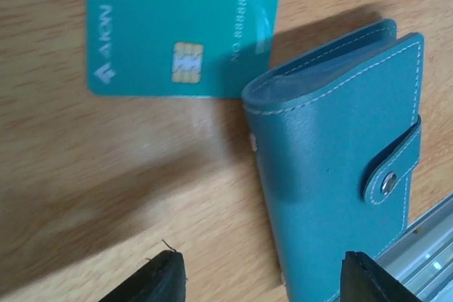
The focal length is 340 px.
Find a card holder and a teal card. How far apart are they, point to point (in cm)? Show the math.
Card holder: pixel (334, 119), depth: about 10.8 cm
Teal card: pixel (182, 10), depth: about 9.0 cm
Gap in the image plane: about 5.2 cm
Depth gap = 10.8 - 9.0 = 1.8 cm
Total distance = sqrt(gap in the image plane^2 + depth gap^2) = sqrt(5.2^2 + 1.8^2) = 5.5 cm
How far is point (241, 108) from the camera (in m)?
0.113
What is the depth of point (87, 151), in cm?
8.9
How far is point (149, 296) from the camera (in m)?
0.068
